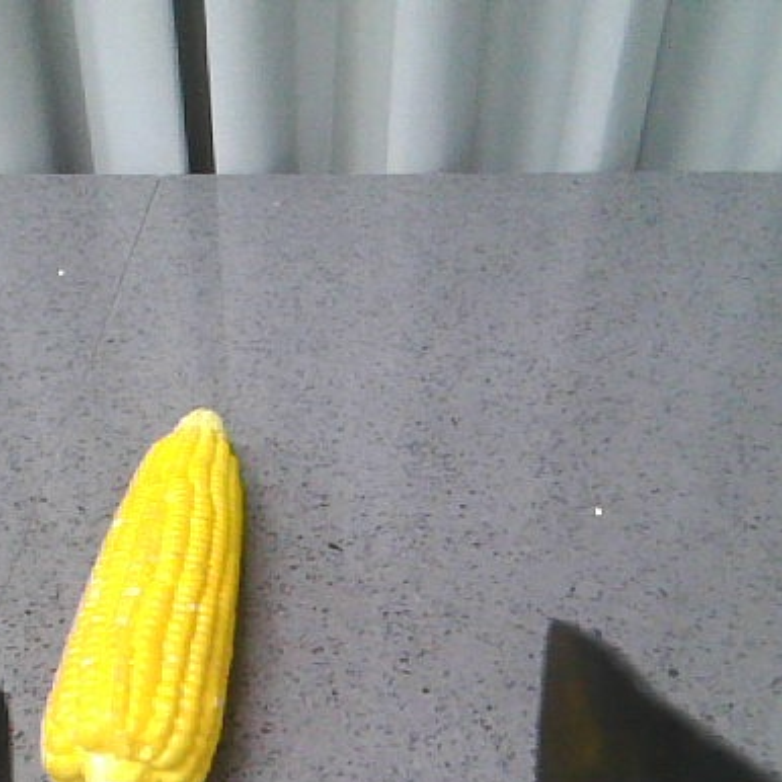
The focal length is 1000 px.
Question: Measure the sideways offset of the corn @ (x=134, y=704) from the jaws.
Answer: It comes to 3.9 centimeters left.

Question: Approach-axis distance from fingertips to the corn, please.
Answer: About 13.5 centimeters.

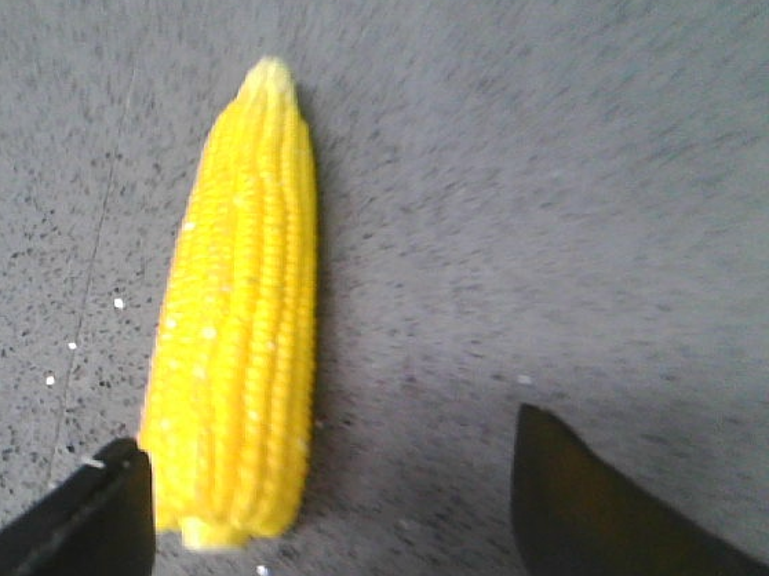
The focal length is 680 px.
Question: Measure the sideways offset of the corn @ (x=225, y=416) from the jaws.
Answer: It comes to 3.1 centimeters left.

Question: Approach-axis distance from fingertips to the corn, please.
Answer: About 6.9 centimeters.

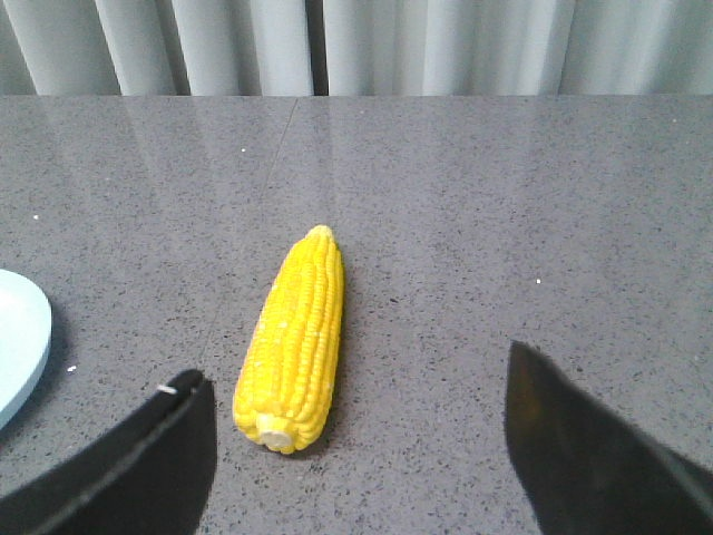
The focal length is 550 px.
Question: Measure the sideways offset of the plate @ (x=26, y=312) from the jaws.
Answer: It comes to 22.3 centimeters left.

Question: Approach-axis distance from fingertips to the corn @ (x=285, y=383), please.
Answer: About 13.8 centimeters.

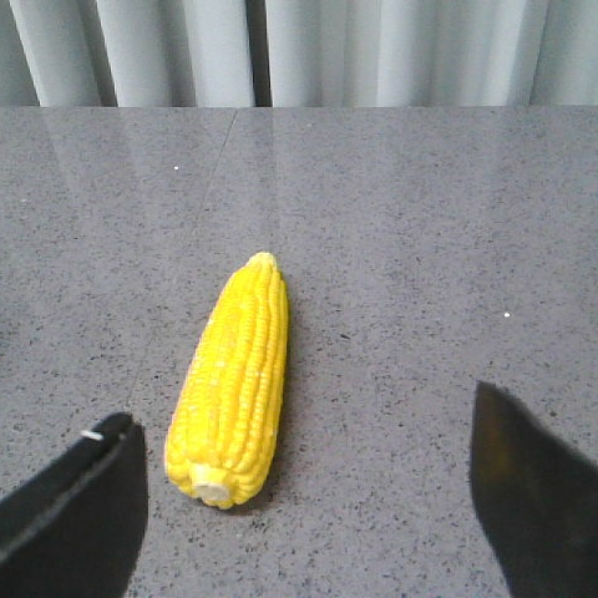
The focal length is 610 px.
Question: Measure the sideways offset of the corn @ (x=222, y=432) from the jaws.
Answer: It comes to 3.9 centimeters left.

Question: Approach-axis distance from fingertips to the corn, please.
Answer: About 13.5 centimeters.

